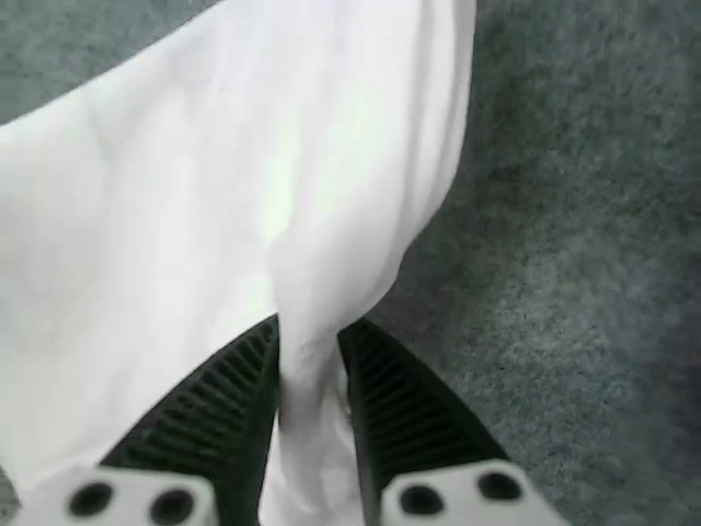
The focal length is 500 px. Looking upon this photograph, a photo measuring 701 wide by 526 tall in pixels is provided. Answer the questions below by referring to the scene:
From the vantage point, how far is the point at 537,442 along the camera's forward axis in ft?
0.583

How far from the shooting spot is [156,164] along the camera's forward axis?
0.526ft

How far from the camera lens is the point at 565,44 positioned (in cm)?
14.1

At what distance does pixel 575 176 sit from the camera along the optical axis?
150 mm

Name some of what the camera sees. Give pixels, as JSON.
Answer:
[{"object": "white shirt", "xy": [196, 197]}]

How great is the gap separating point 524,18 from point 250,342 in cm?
11.6

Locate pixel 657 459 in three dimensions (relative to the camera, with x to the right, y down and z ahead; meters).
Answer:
(0.109, 0.070, 0.174)

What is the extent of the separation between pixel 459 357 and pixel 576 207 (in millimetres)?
62

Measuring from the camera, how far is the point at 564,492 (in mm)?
182

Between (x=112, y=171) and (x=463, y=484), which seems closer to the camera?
(x=463, y=484)

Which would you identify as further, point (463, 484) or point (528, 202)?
point (528, 202)

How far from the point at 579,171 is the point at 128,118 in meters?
0.140

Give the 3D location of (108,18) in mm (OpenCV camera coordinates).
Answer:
(-74, -75, 156)

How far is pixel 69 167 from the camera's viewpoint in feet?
0.536

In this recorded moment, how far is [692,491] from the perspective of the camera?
17.5 centimetres

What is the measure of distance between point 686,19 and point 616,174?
0.045m

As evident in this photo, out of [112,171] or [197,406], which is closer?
[197,406]

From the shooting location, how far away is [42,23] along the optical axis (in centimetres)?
15.9
